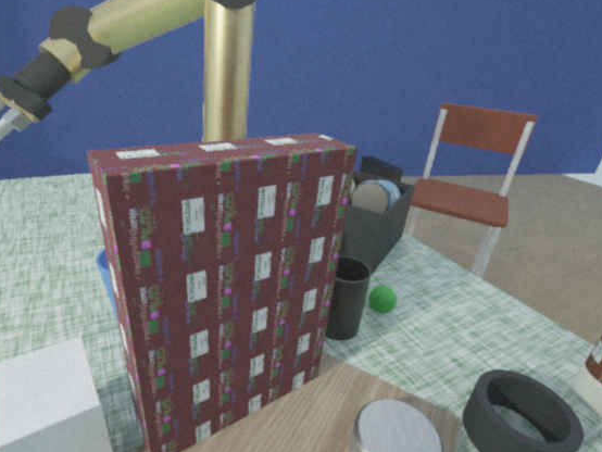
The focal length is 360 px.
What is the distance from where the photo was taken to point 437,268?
2.312ft

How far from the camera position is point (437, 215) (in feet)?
9.079

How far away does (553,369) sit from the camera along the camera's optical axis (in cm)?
49.6

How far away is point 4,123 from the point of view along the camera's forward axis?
0.508 meters

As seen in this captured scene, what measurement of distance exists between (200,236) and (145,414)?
165 millimetres

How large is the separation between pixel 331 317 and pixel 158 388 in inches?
10.09

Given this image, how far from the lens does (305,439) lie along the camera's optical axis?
1.195 ft

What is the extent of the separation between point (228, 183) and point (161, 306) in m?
0.103

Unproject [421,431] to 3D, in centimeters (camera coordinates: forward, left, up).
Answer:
(35.0, -11.6, -20.1)

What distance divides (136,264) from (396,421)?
0.293 meters

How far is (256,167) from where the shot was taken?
10.13 inches

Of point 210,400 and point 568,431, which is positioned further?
point 568,431

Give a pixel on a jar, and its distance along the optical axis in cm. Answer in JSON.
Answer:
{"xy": [375, 196], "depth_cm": 64.8}

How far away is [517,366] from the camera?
49.4cm

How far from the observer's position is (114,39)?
0.548 metres

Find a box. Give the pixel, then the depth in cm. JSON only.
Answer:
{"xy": [220, 274], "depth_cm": 27.6}

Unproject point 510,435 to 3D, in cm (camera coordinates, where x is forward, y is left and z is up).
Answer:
(34.6, -19.8, -19.9)
